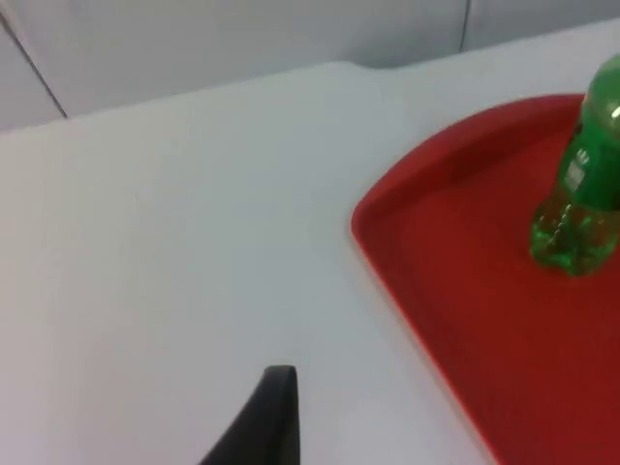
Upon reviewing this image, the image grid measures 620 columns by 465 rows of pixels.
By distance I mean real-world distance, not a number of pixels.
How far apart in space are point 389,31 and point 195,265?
0.968 ft

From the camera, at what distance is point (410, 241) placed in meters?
0.484

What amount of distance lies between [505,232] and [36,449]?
387mm

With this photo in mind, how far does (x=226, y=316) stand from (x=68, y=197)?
0.195m

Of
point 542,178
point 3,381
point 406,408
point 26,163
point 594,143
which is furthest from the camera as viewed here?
point 26,163

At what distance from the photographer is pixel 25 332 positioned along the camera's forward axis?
0.471 metres

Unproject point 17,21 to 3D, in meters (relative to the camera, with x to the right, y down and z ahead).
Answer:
(-0.236, -0.177, 0.478)

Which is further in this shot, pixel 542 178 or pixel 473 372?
pixel 542 178

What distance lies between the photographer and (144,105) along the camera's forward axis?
1.925ft

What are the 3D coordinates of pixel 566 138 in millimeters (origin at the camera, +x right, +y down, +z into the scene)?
(221, -92, 524)

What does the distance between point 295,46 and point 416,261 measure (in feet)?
0.795

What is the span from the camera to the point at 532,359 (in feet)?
1.402

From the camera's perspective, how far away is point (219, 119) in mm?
571

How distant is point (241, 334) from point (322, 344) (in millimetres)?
63

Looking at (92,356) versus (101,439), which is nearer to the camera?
(101,439)

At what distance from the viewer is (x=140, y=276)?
48.9 centimetres

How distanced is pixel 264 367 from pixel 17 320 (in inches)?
8.08

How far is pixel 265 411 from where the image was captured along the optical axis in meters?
0.094

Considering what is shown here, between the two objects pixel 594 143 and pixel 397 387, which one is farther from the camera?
pixel 397 387

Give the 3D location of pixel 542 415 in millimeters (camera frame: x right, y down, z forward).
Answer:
(156, 117, 408)

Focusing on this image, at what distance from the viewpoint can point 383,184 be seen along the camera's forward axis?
0.489 meters

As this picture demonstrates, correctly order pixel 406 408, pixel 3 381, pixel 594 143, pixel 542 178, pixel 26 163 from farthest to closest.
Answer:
pixel 26 163, pixel 542 178, pixel 3 381, pixel 406 408, pixel 594 143

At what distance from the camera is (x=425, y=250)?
0.479 meters
